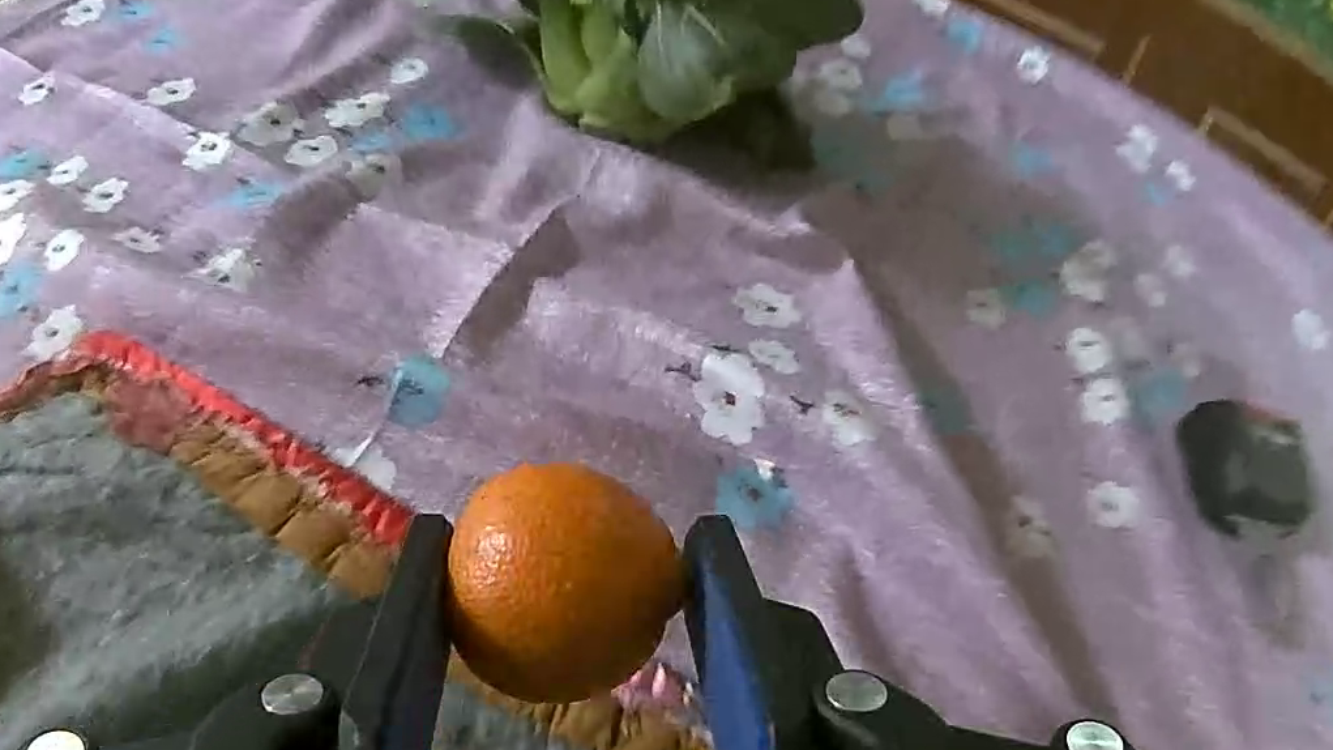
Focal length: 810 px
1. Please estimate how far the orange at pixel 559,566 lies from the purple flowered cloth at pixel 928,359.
About 0.186 m
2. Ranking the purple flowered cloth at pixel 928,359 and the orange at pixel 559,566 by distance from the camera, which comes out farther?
The purple flowered cloth
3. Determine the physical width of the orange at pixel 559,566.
About 0.031 m
